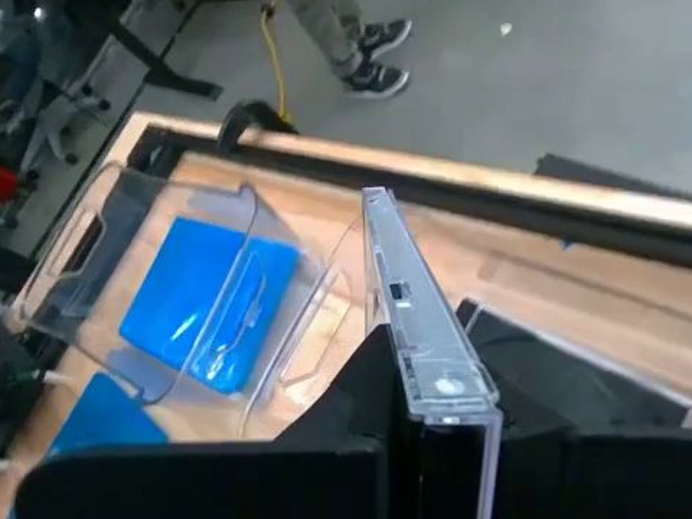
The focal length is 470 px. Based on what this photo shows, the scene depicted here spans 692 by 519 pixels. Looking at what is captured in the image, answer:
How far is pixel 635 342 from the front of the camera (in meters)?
0.27

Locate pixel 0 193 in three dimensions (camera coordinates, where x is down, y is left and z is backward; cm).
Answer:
(-40.2, 211.6, -289.4)

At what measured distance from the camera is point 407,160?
15.99 inches

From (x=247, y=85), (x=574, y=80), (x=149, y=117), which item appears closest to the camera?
(x=149, y=117)

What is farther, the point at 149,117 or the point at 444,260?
the point at 149,117

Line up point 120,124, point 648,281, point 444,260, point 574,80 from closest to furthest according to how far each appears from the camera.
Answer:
point 648,281
point 444,260
point 574,80
point 120,124

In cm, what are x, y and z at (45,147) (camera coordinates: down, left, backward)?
(-71.5, 192.0, -301.3)

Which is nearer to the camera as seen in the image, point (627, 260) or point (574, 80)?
point (627, 260)

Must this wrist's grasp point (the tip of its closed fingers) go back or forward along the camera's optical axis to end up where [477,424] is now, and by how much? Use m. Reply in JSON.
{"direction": "back", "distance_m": 0.048}

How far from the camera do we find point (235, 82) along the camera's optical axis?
2.28 metres

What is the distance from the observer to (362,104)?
5.824ft

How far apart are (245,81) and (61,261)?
5.972ft

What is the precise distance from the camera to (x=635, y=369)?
0.26m

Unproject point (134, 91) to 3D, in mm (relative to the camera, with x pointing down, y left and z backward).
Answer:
(-1014, 1273, -2837)

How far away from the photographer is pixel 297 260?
42.4 centimetres

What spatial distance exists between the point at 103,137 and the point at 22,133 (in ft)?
1.88

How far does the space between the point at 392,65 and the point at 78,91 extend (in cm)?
239.0

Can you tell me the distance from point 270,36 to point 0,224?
1.96m

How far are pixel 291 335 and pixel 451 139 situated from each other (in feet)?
4.09

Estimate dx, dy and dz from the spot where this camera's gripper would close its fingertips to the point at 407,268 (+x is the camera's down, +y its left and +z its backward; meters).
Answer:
(-0.017, -0.001, -0.002)

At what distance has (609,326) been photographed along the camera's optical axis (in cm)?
27.9

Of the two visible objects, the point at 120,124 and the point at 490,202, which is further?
the point at 120,124

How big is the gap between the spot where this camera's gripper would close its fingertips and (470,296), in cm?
23.7

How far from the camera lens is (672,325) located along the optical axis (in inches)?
10.34

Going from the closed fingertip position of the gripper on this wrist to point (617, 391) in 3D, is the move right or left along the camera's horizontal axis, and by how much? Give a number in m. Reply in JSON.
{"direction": "right", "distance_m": 0.137}

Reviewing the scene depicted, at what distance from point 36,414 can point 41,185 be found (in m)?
2.92

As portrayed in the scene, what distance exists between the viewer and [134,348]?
499 millimetres
